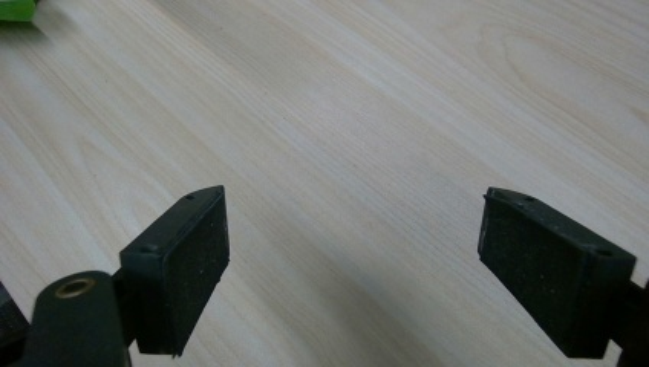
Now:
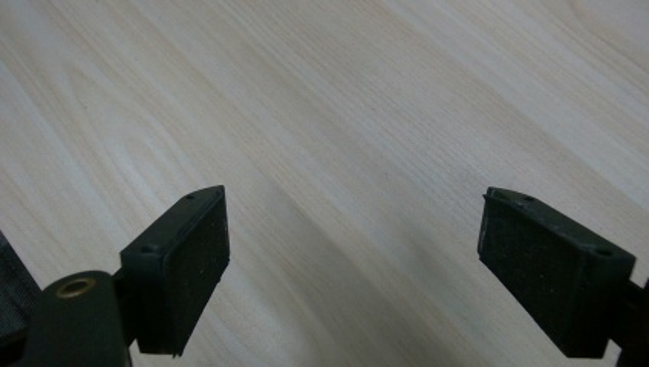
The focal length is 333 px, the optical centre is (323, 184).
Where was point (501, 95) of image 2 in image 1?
[465, 147]
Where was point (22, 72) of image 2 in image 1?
[37, 146]
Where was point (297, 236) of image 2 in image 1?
[293, 284]
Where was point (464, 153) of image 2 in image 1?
[438, 200]
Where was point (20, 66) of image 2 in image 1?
[35, 141]
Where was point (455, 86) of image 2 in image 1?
[425, 141]
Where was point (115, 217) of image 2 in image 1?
hidden
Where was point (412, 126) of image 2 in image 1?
[391, 178]
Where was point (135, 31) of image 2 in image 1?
[140, 105]
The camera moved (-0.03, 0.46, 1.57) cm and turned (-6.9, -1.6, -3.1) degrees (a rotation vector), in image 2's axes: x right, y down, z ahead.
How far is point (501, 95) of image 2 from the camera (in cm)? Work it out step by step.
In image 1: (465, 147)
Lens distortion: small
Corrected for the turn = (465, 147) rotated by (6.9, 1.6, 3.1) degrees = (482, 113)
Shift in x = 482 - 501 = -19 px
Pixels from centre = 482 - 323 = 159 px
Depth = (focal length * move right - pixels from centre * move ahead) / shift = (333 * (-0.03) - 159 * 1.57) / (-19) = (-9.99 - 249.63) / (-19) = -259.62 / (-19) = 13.7 cm
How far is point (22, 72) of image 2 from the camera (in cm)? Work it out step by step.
In image 1: (37, 146)
Lens distortion: small
Corrected for the turn = (37, 146) rotated by (6.9, 1.6, 3.1) degrees = (50, 91)
Shift in x = 50 - 22 = 28 px
Pixels from centre = 50 - 323 = -273 px
Depth = (focal length * move right - pixels from centre * move ahead) / shift = (333 * (-0.03) - (-273) * 1.57) / 28 = (-9.99 - (-428.61)) / 28 = 418.62 / 28 = 15.0 cm
